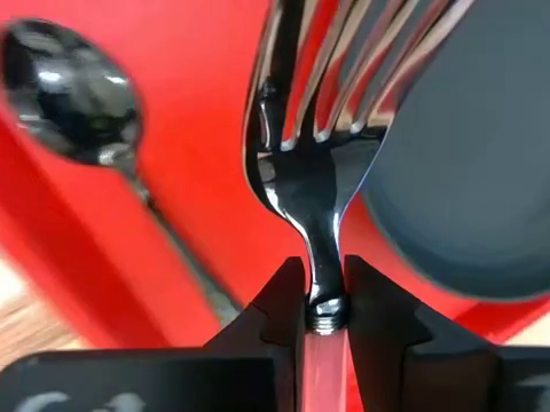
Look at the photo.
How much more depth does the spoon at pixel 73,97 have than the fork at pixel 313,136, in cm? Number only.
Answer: 3.5
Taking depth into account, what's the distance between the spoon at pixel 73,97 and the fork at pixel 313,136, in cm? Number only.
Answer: 8.7
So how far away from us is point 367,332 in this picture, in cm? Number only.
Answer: 7.9
